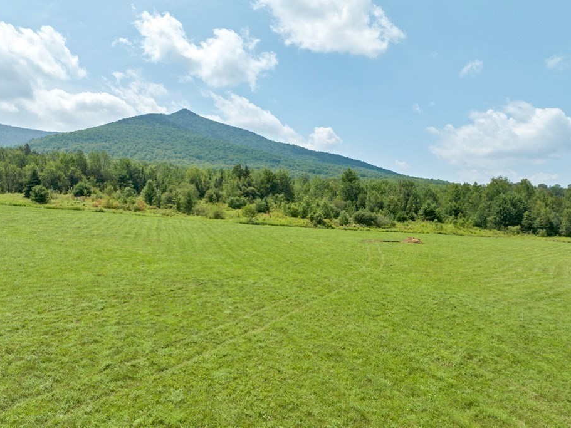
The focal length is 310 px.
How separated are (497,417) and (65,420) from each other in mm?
10482

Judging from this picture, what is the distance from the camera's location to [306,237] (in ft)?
137

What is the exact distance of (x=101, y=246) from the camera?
23490mm

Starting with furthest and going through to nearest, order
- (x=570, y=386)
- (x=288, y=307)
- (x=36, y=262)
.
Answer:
(x=36, y=262) → (x=288, y=307) → (x=570, y=386)

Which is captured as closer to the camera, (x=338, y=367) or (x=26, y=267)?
(x=338, y=367)

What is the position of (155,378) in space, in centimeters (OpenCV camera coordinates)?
(-357, 450, 832)

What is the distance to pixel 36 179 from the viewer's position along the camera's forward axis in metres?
68.5

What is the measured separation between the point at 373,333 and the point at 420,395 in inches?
142

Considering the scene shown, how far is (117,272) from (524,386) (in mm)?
18663

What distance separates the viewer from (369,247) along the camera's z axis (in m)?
36.4

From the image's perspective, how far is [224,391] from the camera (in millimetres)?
8075

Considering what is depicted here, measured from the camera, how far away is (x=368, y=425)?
7367 mm

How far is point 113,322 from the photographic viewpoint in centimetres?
1116

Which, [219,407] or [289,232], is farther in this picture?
[289,232]

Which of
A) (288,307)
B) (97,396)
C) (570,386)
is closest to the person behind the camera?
(97,396)

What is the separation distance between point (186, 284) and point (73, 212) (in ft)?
130

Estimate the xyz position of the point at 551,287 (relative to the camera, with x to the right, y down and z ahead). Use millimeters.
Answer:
(18600, 5150, 21563)

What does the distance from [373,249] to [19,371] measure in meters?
32.7

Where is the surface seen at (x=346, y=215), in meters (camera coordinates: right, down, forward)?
(14.52, 0.51, 73.20)

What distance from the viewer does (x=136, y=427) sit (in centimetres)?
675

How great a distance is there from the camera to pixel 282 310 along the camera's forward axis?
13.9 metres

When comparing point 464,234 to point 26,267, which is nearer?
point 26,267

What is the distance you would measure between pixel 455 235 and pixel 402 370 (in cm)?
6506
